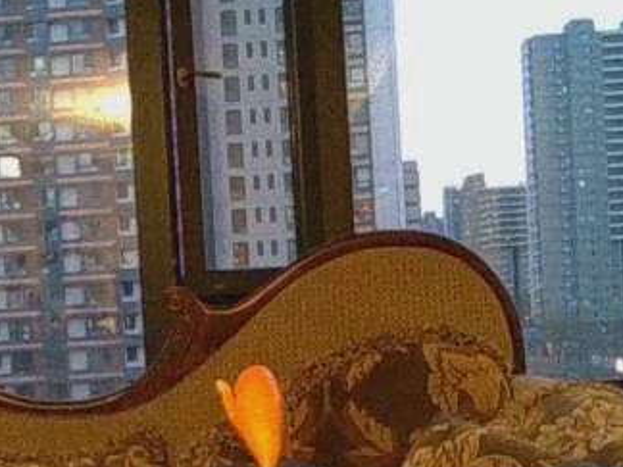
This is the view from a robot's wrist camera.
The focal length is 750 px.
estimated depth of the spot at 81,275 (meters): 2.16
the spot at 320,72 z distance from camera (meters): 2.19
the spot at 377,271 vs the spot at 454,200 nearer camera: spot at 377,271
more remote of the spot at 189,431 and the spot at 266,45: spot at 266,45
